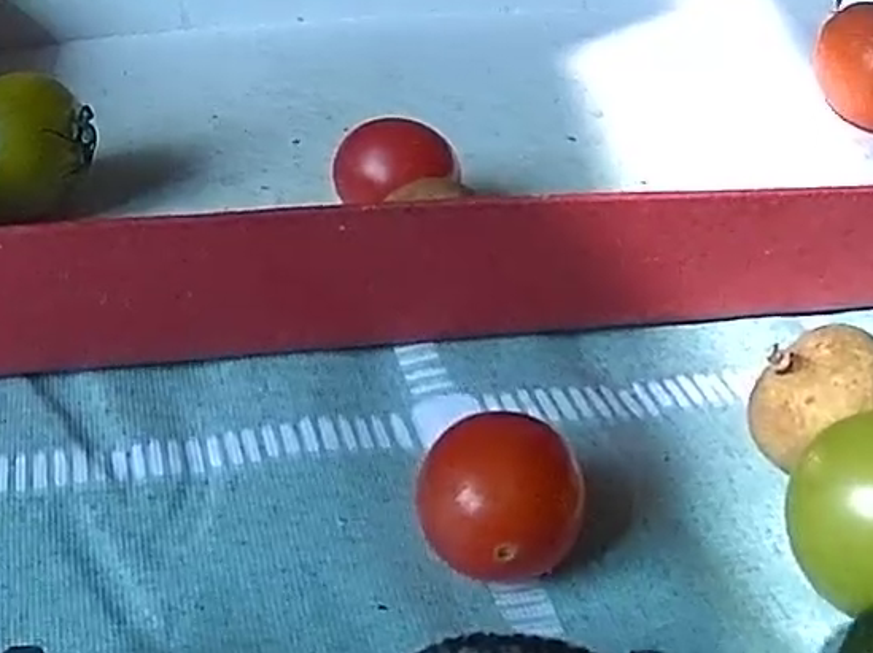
Prompt: Find the true width of the small red tomato at [501, 486]. [cm]
Response: 2.6

Prompt: Between the tan round fruit at [837, 372] and the dark green tomato at [16, 142], what's closest to the camera?
Response: tan round fruit

Prompt: Report the depth value at the small red tomato at [501, 486]. [cm]
Response: 17.5

